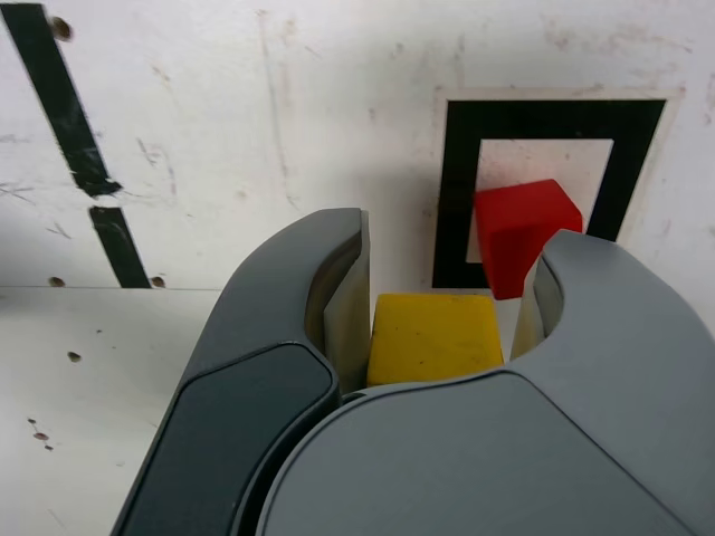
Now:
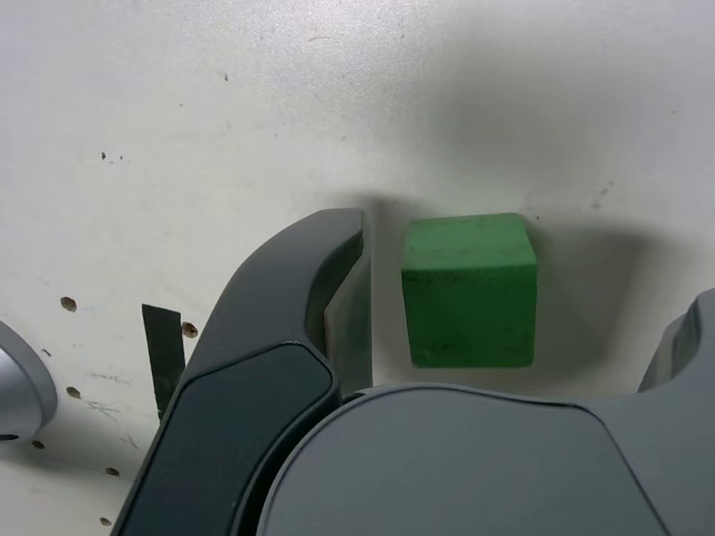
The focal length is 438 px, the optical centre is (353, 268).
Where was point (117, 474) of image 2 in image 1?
[61, 283]
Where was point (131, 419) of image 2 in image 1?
[48, 195]
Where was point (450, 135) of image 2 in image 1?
out of view
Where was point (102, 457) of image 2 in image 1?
[37, 265]
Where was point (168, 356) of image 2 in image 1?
[53, 83]
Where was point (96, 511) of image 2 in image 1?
[59, 345]
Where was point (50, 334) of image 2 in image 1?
out of view
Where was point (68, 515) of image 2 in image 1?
[35, 358]
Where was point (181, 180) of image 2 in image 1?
out of view
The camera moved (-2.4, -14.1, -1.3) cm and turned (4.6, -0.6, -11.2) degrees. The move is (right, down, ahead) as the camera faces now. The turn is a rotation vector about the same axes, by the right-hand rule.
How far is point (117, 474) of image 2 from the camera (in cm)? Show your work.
Match in image 1: (61, 283)
Lens distortion: small
With the camera's turn undone = (61, 283) rotated by (-4.6, 0.6, 11.2) degrees = (67, 262)
Disparity in y = 262 - 474 = -212 px
Pixels from centre = 262 - 268 = -6 px
Depth = (focal length * move down - pixels from centre * move ahead) / disparity = (438 * (-14.1) - (-6) * (-1.3)) / (-212) = (-6175.8 - 7.8) / (-212) = -6183.6 / (-212) = 29.2 cm
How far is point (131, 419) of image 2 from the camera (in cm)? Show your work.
Match in image 1: (48, 195)
Lens distortion: small
With the camera's turn undone = (48, 195) rotated by (-4.6, 0.6, 11.2) degrees = (75, 175)
Disparity in y = 175 - 419 = -244 px
Pixels from centre = 175 - 268 = -93 px
Depth = (focal length * move down - pixels from centre * move ahead) / disparity = (438 * (-14.1) - (-93) * (-1.3)) / (-244) = (-6175.8 - 120.9) / (-244) = -6296.7 / (-244) = 25.8 cm
